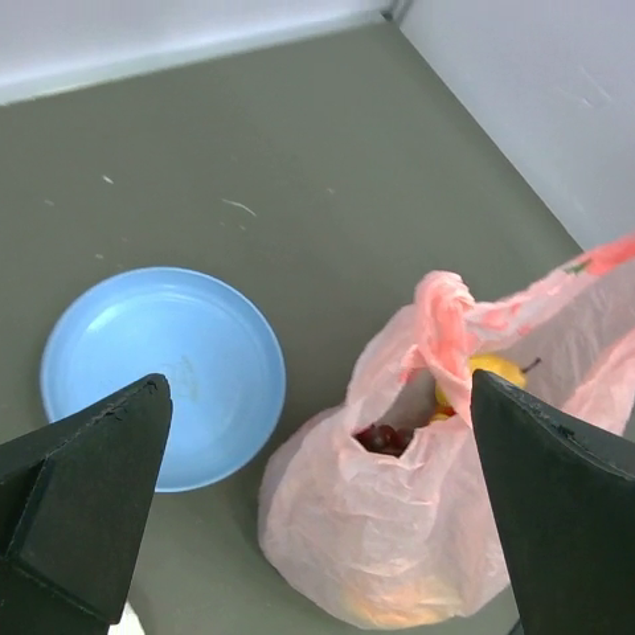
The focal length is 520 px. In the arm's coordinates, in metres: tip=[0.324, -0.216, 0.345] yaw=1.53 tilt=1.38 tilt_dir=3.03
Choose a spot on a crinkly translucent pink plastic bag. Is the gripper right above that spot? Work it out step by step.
Crinkly translucent pink plastic bag: at (389, 543)
Where the gripper would land: (184, 520)
Gap right in the picture ~ 0.102 m
Gap up in the picture ~ -0.026 m
Picture right, in the arm's axes = (cos(yaw), sin(yaw)) = (cos(1.53), sin(1.53)) = (0.041, 0.999)
Picture up, in the arm's axes = (-sin(yaw), cos(yaw)) = (-0.999, 0.041)
Move = gap right * picture right + gap up * picture up = 0.102 * (0.041, 0.999) + (-0.026) * (-0.999, 0.041) = (0.030, 0.101) m
Target = tip + move = (0.324, -0.216) + (0.030, 0.101) = (0.354, -0.115) m
Length of the move = sqrt(0.030**2 + 0.101**2) = 0.105 m
Lined up (within 0.02 m)? 0.105 >= 0.02, so no
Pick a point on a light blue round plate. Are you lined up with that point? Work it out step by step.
Light blue round plate: at (208, 384)
Where the gripper would land: (184, 520)
Gap right in the picture ~ 0.006 m
Gap up in the picture ~ 0.116 m
Picture right, in the arm's axes = (cos(yaw), sin(yaw)) = (cos(1.53), sin(1.53)) = (0.041, 0.999)
Picture up, in the arm's axes = (-sin(yaw), cos(yaw)) = (-0.999, 0.041)
Move = gap right * picture right + gap up * picture up = 0.006 * (0.041, 0.999) + 0.116 * (-0.999, 0.041) = (-0.116, 0.011) m
Target = tip + move = (0.324, -0.216) + (-0.116, 0.011) = (0.208, -0.205) m
Length of the move = sqrt((-0.116)**2 + 0.011**2) = 0.117 m
Lined up (within 0.02 m)? 0.117 >= 0.02, so no
